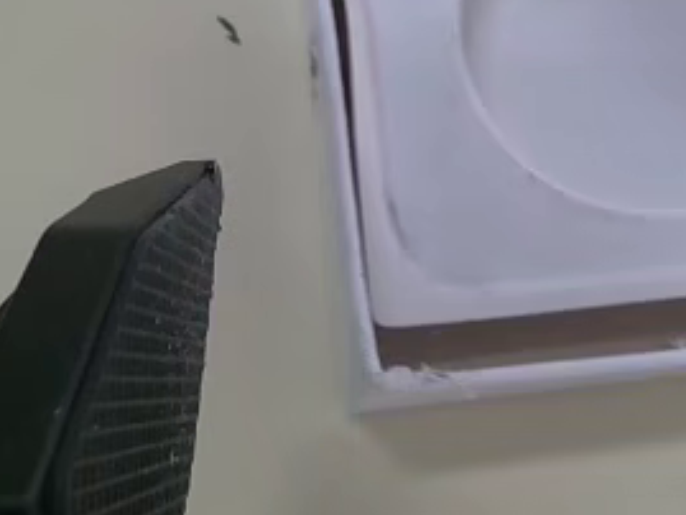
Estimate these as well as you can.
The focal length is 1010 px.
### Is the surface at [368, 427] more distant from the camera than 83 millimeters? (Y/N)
Y

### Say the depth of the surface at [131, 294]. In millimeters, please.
The camera is 73 millimeters from the surface at [131, 294].

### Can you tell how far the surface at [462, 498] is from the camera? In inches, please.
About 5.3 inches.

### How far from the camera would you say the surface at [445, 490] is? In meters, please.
Looks like 0.136 meters.

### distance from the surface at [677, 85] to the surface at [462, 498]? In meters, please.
My estimate is 0.068 meters.

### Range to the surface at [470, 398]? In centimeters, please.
The camera is 13.7 centimeters from the surface at [470, 398].

